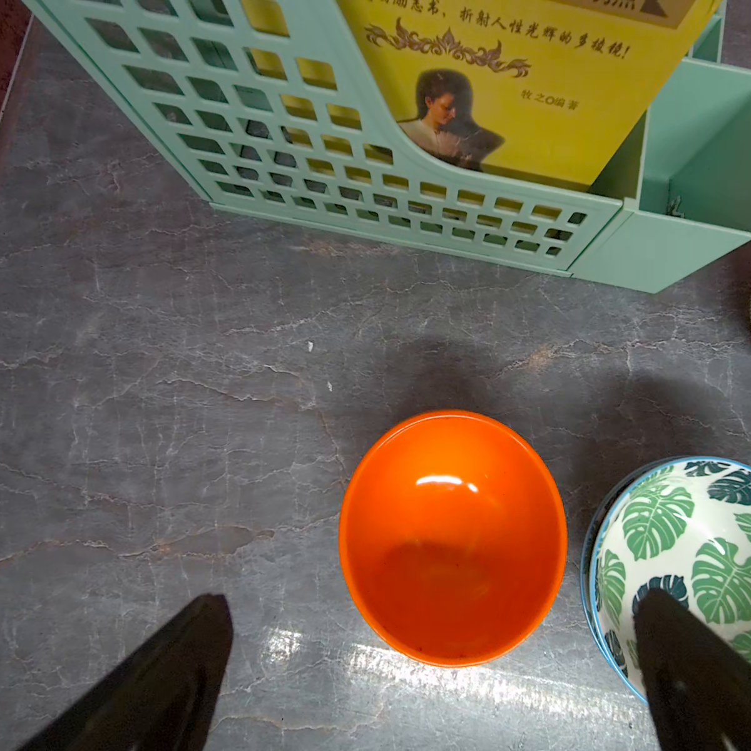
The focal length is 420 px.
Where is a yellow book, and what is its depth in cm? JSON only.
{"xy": [520, 87], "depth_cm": 17.3}
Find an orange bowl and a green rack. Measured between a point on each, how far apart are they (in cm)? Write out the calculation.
Orange bowl: at (454, 536), depth: about 24.7 cm
Green rack: at (311, 158), depth: about 22.5 cm
Gap across the image: about 21.1 cm
Depth gap = 24.7 - 22.5 = 2.2 cm
Total distance = sqrt(gap across the image^2 + depth gap^2) = sqrt(21.1^2 + 2.2^2) = 21.2 cm
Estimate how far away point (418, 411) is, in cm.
28.2
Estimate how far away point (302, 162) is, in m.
0.22
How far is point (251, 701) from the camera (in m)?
0.26
